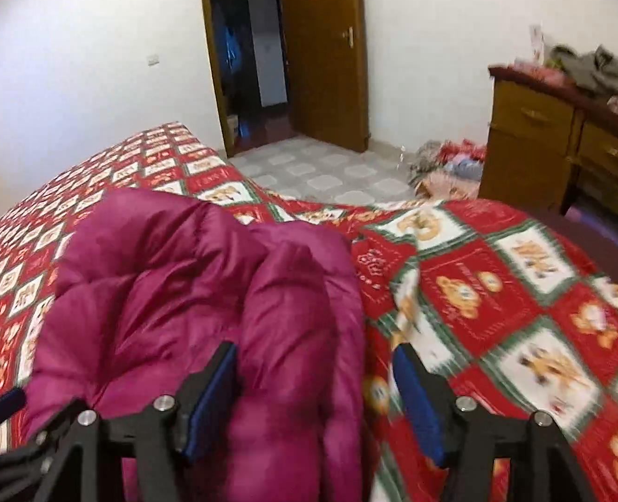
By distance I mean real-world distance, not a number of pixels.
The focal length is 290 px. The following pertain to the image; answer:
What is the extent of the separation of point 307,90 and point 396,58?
998mm

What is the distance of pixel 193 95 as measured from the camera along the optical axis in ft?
6.150

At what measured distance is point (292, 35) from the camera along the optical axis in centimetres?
203.7

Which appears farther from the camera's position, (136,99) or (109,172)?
(136,99)

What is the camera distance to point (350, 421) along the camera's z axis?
10.2cm

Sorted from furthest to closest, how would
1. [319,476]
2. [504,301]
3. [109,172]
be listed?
1. [109,172]
2. [504,301]
3. [319,476]

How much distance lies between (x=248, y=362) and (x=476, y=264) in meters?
0.215

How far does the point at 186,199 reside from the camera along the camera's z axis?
0.177 metres

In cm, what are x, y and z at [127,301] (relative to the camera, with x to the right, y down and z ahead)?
(-10.8, 2.8, 14.4)

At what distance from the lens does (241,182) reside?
1.449ft

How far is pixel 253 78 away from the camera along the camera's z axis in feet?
11.444

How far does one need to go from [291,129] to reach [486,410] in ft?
10.206

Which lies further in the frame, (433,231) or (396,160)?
(396,160)

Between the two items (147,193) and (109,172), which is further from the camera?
(109,172)

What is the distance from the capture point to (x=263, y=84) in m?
3.627

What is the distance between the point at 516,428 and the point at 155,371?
0.157m

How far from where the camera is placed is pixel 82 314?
0.134 metres

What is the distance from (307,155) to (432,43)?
50.96 inches

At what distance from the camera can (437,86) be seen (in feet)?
4.493

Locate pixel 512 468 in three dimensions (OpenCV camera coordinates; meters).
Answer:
(0.061, 0.062, 0.049)

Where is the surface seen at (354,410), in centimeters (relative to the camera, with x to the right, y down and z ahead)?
(1.9, 6.6, 10.6)

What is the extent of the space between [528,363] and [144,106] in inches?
93.56

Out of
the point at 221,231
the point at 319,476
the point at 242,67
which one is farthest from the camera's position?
the point at 242,67
